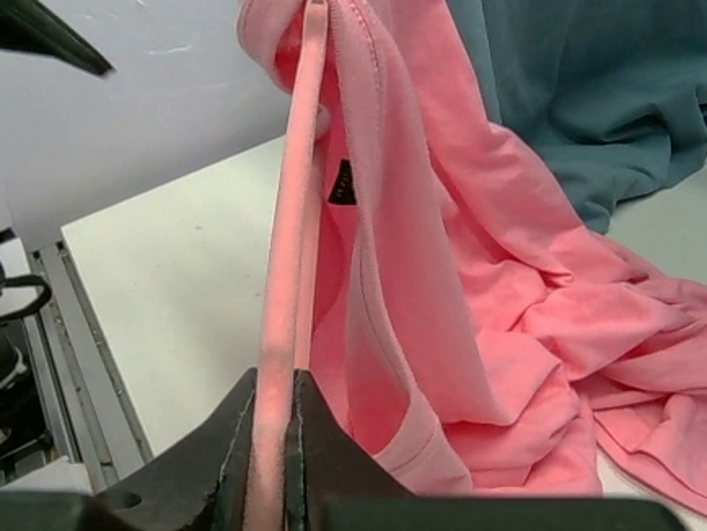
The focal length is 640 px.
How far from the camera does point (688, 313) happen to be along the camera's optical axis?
376 mm

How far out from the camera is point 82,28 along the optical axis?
724mm

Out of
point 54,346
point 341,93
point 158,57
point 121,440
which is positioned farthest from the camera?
point 158,57

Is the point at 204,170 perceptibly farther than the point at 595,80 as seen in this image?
Yes

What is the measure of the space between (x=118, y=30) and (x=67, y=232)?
9.63 inches

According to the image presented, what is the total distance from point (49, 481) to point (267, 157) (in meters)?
0.51

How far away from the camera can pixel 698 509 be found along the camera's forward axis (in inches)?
12.56

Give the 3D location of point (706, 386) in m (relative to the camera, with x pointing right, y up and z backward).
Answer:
(0.192, -0.067, -0.356)

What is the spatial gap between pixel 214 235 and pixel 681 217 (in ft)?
1.42

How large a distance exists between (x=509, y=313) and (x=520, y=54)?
25.0 centimetres

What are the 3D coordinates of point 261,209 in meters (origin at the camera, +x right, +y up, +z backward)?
(-0.101, 0.061, -0.699)

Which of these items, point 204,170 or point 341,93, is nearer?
point 341,93

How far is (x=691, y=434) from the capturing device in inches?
13.80

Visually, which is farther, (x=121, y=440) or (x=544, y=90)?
(x=544, y=90)

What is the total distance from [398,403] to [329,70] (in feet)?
0.39

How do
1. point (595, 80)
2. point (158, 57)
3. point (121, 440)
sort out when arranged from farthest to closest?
point (158, 57) → point (595, 80) → point (121, 440)

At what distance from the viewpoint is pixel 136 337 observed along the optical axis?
538 millimetres

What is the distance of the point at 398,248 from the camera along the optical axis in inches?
9.53

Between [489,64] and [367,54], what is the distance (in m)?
0.29

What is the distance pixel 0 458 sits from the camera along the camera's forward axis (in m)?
0.43

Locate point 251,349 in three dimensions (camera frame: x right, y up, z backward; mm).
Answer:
(-80, -66, -494)

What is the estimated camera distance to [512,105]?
1.877 feet

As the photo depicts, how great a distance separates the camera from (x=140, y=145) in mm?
812
